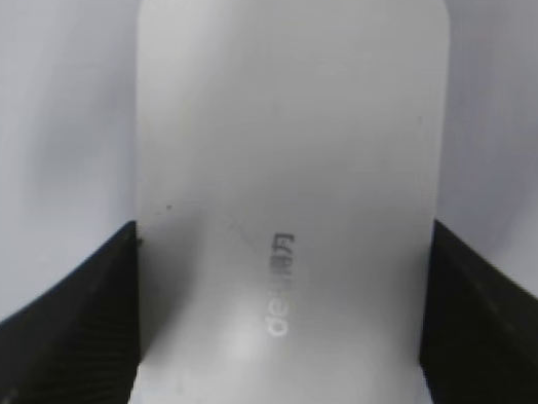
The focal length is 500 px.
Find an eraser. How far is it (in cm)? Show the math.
Pixel: (286, 146)
Opposite edges: (136, 179), (437, 182)
Apparent size = sqrt((437 - 136)^2 + (182 - 179)^2) = 301 px
Actual size: about 6.0 cm
Distance = focal length * actual size / apparent size = 500 * 6.0 / 301 = 10.0 cm
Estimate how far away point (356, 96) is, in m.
0.098
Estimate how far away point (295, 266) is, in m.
0.101
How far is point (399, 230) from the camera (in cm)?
10.2
